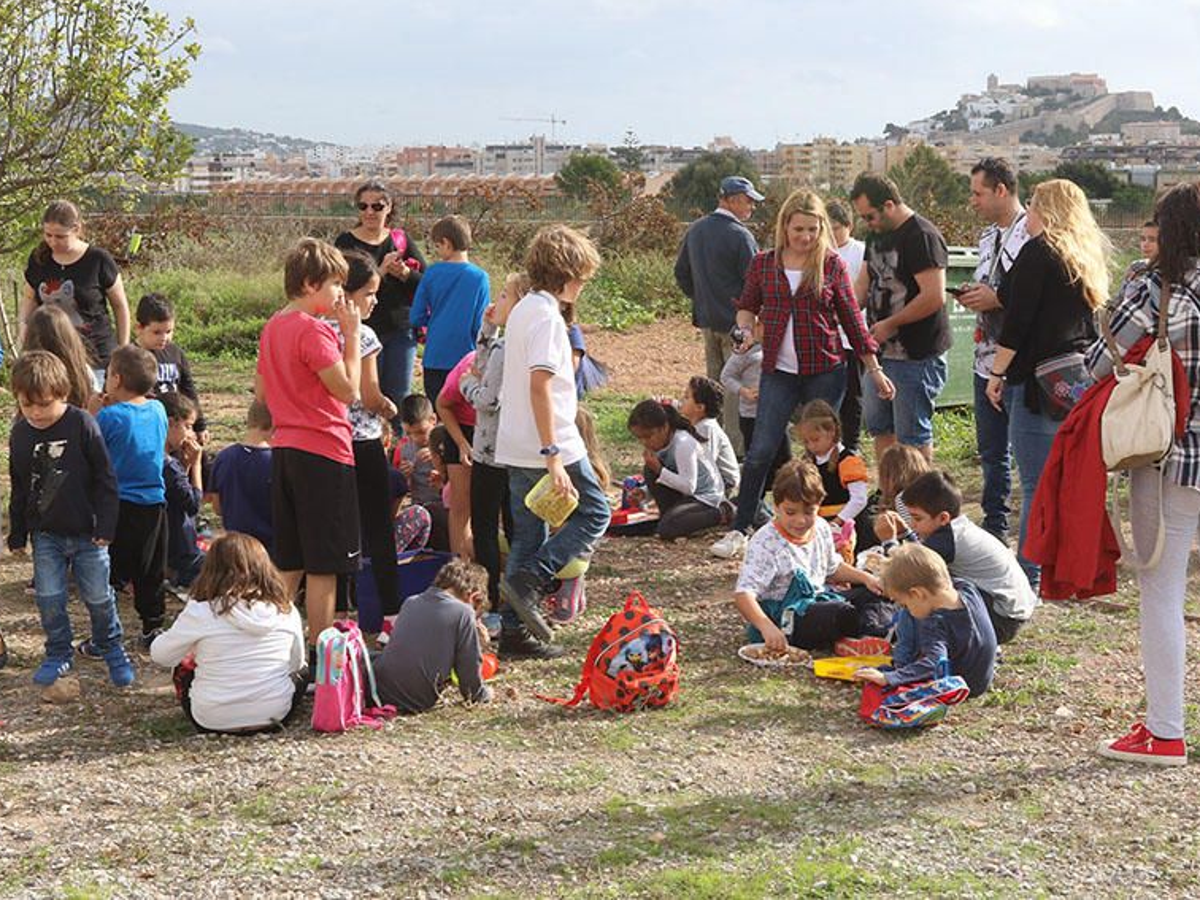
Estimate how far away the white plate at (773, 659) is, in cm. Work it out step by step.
Opposite edges: (737, 653), (811, 659)
Real size ~ 29.7 cm
Size in pixels = sqrt((811 - 737)**2 + (659 - 653)**2) = 74 px
Focal length ~ 1570 px
Distance = focal length * real size / size in pixels = 1570 * 29.7 / 74 = 630.1 cm
